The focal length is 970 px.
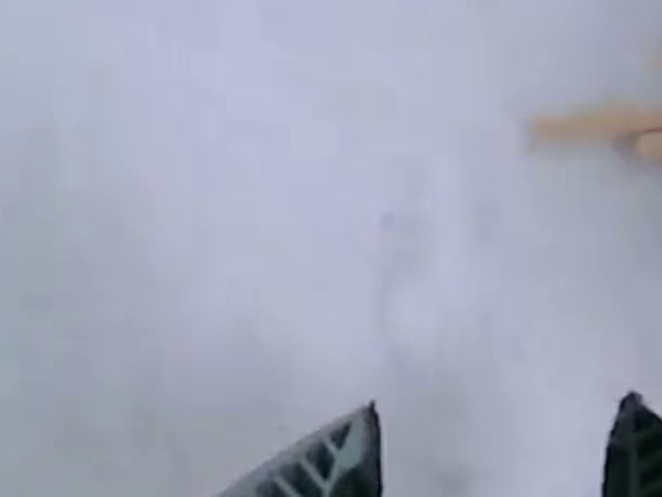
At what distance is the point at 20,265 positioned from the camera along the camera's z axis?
0.21m

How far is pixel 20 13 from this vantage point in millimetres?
237

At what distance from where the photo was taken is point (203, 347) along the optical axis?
19.6 cm

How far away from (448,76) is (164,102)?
0.208 ft

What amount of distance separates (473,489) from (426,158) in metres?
0.07

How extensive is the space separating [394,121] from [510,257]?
3.8 cm

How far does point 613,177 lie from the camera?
180mm

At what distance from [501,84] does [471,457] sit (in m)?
0.07

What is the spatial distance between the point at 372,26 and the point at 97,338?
86 mm

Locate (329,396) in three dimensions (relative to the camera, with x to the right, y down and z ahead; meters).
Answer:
(0.000, 0.029, 0.187)

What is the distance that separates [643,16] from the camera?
186mm

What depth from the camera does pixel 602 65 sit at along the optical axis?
18.6cm

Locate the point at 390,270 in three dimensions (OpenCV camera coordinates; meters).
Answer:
(0.012, 0.004, 0.189)

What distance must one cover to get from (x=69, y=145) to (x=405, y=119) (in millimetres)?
76

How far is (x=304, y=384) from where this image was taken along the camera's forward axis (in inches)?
7.40

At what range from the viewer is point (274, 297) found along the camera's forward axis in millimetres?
194

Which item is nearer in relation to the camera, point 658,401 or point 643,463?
point 643,463

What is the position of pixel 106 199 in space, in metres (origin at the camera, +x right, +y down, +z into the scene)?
(-0.048, -0.011, 0.214)

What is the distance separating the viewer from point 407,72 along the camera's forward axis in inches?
7.88

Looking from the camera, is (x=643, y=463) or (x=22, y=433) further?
(x=22, y=433)
